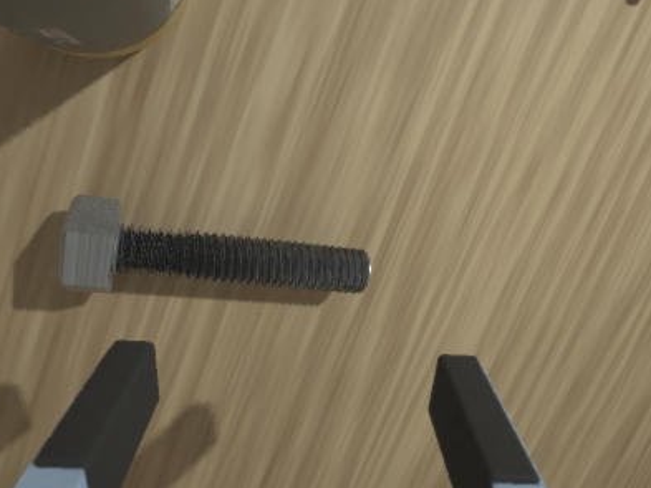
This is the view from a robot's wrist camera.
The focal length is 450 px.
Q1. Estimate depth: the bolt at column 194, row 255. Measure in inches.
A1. 5.2in

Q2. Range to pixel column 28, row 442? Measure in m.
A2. 0.151m

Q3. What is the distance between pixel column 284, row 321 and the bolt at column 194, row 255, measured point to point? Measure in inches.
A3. 2.0in

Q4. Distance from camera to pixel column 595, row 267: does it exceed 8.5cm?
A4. yes

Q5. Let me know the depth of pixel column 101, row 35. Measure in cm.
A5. 8.5cm

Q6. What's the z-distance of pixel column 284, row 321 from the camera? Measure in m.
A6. 0.168m

